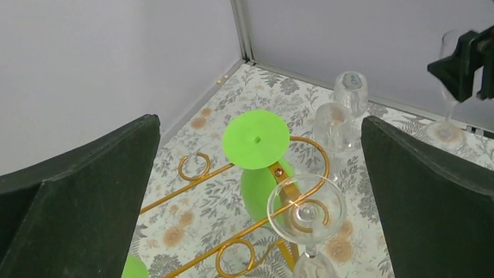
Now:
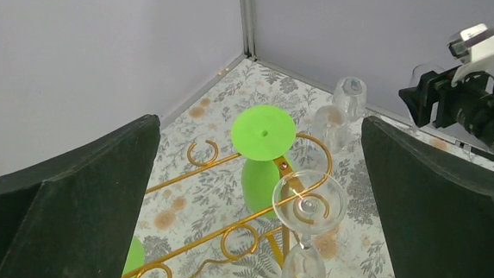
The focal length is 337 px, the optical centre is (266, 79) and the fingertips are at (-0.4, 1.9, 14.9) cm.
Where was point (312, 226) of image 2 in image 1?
[313, 234]
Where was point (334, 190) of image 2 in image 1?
[332, 194]
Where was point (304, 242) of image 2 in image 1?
[309, 250]
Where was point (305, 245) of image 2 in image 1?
[310, 254]
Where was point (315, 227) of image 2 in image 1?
[316, 235]
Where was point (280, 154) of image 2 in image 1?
[275, 161]
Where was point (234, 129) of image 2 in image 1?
[225, 139]
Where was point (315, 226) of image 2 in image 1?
[317, 234]
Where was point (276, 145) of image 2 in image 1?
[270, 151]
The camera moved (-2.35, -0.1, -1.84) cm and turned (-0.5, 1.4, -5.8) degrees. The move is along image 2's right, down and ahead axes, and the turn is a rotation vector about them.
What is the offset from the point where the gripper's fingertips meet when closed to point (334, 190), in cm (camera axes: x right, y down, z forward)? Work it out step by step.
In image 1: (332, 194)
Lens distortion: small
Corrected for the turn = (332, 194) rotated by (0.5, -1.4, 5.8) degrees = (312, 196)
Shift in x = 312 - 334 = -22 px
Pixels from centre = 312 - 266 = 46 px
Depth = (focal length * move right - pixels from centre * move ahead) / shift = (337 * (-2.35) - 46 * (-1.84)) / (-22) = (-791.95 - (-84.64)) / (-22) = -707.31 / (-22) = 32.2 cm
Right of the camera = (x - centre x) * depth / focal length = (334 - 266) * 32.2 / 337 = 6.5 cm
Down from the camera = (y - centre y) * depth / focal length = (190 - 79) * 32.2 / 337 = 10.6 cm
Offset = (right, down, depth) - fingertips = (6.5, 10.6, 32.2) - (-0.4, 1.9, 14.9) = (6.9, 8.7, 17.3) cm
Is that point where the fingertips would close? no
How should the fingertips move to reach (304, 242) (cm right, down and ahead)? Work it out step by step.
In image 1: (309, 250)
Lens distortion: small
Corrected for the turn = (309, 250) rotated by (0.5, -1.4, 5.8) degrees = (283, 249)
Shift in x = 283 - 304 = -21 px
Pixels from centre = 283 - 266 = 17 px
Depth = (focal length * move right - pixels from centre * move ahead) / shift = (337 * (-2.35) - 17 * (-1.84)) / (-21) = (-791.95 - (-31.28)) / (-21) = -760.67 / (-21) = 36.2 cm
Right of the camera = (x - centre x) * depth / focal length = (304 - 266) * 36.2 / 337 = 4.1 cm
Down from the camera = (y - centre y) * depth / focal length = (242 - 79) * 36.2 / 337 = 17.5 cm
Offset = (right, down, depth) - fingertips = (4.1, 17.5, 36.2) - (-0.4, 1.9, 14.9) = (4.5, 15.6, 21.3) cm
Is that point where the fingertips would close? no
